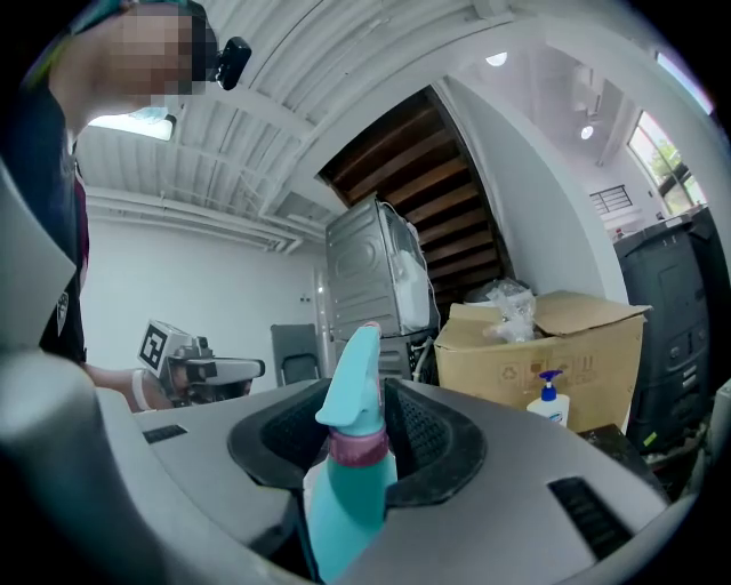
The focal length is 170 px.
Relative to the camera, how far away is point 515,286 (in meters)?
0.436

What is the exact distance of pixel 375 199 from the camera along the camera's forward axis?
37.44 inches

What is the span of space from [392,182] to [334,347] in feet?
7.653

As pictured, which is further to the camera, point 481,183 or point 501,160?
point 481,183

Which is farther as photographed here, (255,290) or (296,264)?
(296,264)

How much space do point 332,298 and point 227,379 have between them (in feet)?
3.049

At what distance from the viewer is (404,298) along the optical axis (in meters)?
0.836

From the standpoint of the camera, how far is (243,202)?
1718 mm

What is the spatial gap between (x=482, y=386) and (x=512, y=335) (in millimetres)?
164

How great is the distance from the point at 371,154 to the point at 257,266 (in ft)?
6.186

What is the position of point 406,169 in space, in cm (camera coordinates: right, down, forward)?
(38.5, -110.3, 134.2)

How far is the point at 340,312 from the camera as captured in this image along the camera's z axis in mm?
1045

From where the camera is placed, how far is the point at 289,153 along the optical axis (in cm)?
130.0

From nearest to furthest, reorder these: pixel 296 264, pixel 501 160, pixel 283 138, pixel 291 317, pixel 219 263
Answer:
pixel 501 160 → pixel 283 138 → pixel 219 263 → pixel 291 317 → pixel 296 264

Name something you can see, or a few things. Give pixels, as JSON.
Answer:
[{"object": "teal spray bottle", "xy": [352, 481]}]

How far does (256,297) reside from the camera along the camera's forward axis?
196.7 cm

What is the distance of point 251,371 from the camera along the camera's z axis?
0.635ft

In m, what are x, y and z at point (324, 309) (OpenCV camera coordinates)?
(-0.605, 0.273, 2.661)
